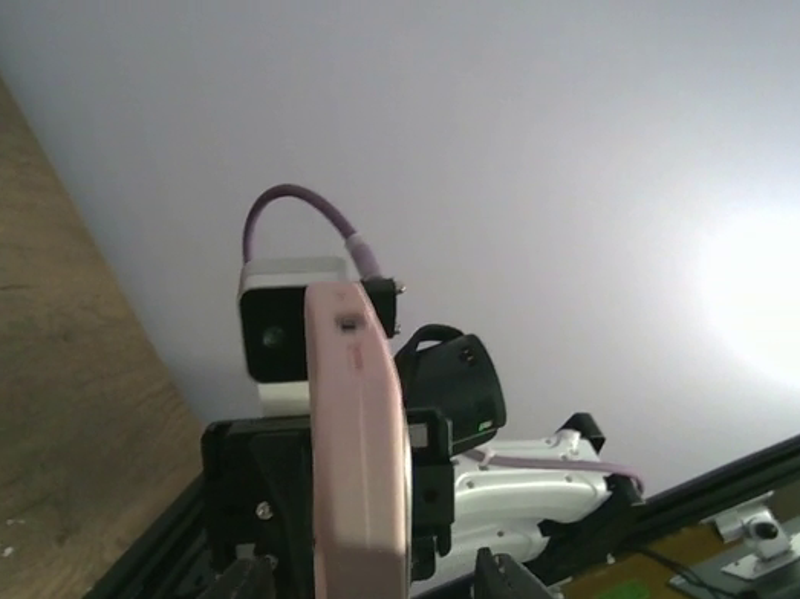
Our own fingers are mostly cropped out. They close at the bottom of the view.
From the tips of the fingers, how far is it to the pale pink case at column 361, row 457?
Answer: About 2.5 centimeters.
